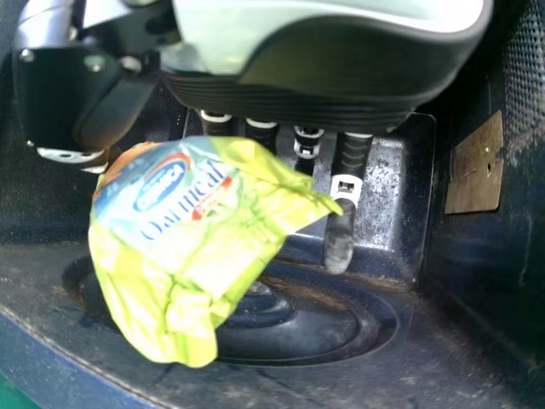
Depth-wise, which is further back, the spot at pixel (x=120, y=371) or the metal plate near (x=476, y=166)?
a: the spot at pixel (x=120, y=371) b: the metal plate near (x=476, y=166)
b: the metal plate near (x=476, y=166)
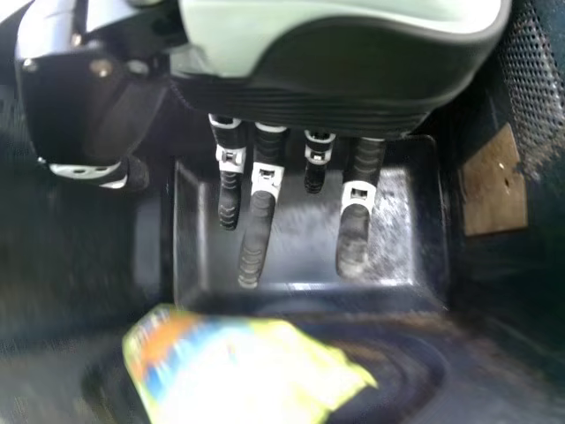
Depth-wise, which is further back, the recessed panel near (x=213, y=256) or the spot at pixel (x=41, y=253)?
a: the spot at pixel (x=41, y=253) b: the recessed panel near (x=213, y=256)
b: the recessed panel near (x=213, y=256)
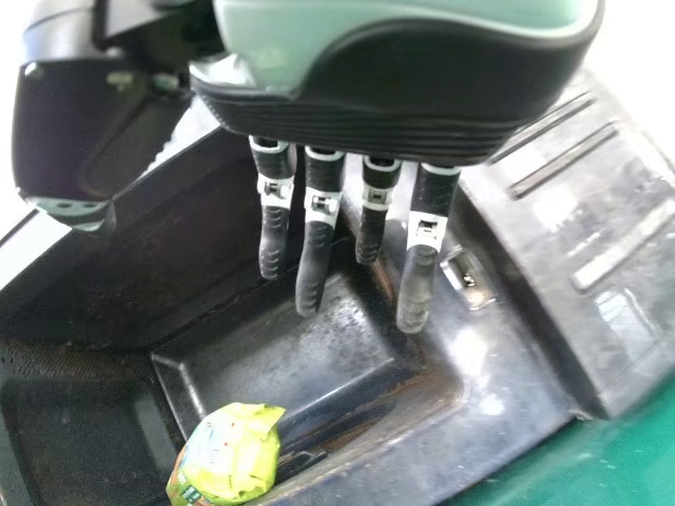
Depth-wise, which is further back, the spot at pixel (x=495, y=266) or the spot at pixel (x=630, y=463)?
a: the spot at pixel (x=630, y=463) b: the spot at pixel (x=495, y=266)
b: the spot at pixel (x=495, y=266)
